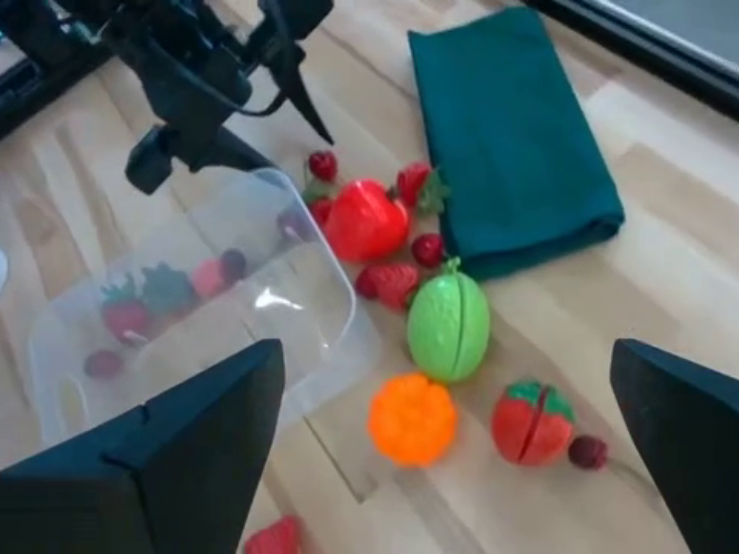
**Question:** Tell me if the spot at x=427, y=411 is farther away than the spot at x=699, y=500.
(a) No
(b) Yes
**Answer:** (b) Yes

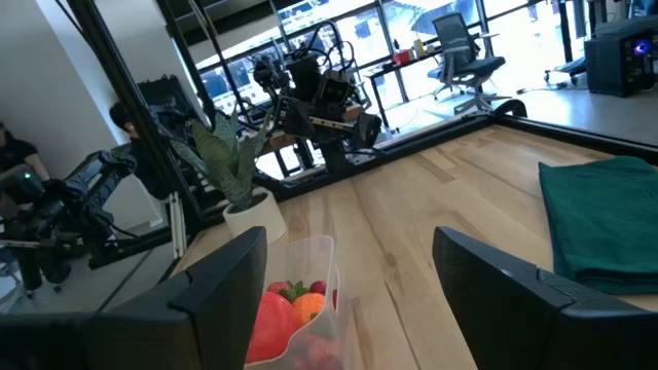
**Question:** Tell me if the spot at x=74, y=63 is farther away than the spot at x=278, y=86.
(a) No
(b) Yes
**Answer:** (b) Yes

